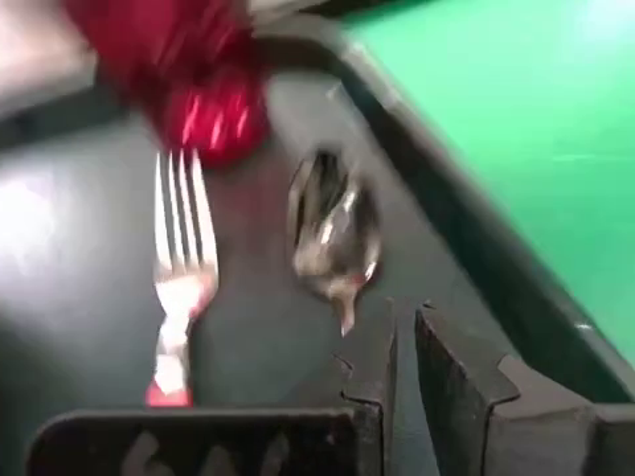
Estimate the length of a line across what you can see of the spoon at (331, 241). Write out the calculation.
Actual size ≈ 4.2 cm
Endpoints: (291, 246), (380, 235)
Size in pixels = √((380 − 291)² + (246 − 235)²) = 90 px
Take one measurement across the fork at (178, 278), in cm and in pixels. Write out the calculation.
Actual size ≈ 3.0 cm
Endpoints: (155, 277), (217, 280)
Size in pixels = √((217 − 155)² + (280 − 277)²) = 62 px
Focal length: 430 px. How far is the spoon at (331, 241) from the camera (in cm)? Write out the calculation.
Distance = focal length × actual size ÷ size in pixels = 430 × 4.2 ÷ 90 = 20.1 cm
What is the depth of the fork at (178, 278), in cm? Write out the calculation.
Distance = focal length × actual size ÷ size in pixels = 430 × 3.0 ÷ 62 = 20.8 cm
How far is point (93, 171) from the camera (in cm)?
23.5
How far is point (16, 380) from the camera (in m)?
0.173
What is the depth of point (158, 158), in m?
0.239
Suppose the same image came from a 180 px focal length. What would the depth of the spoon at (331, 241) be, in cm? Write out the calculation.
Distance = focal length × actual size ÷ size in pixels = 180 × 4.2 ÷ 90 = 8.4 cm
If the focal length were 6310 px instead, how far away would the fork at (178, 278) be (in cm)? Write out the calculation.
Distance = focal length × actual size ÷ size in pixels = 6310 × 3.0 ÷ 62 = 305.3 cm
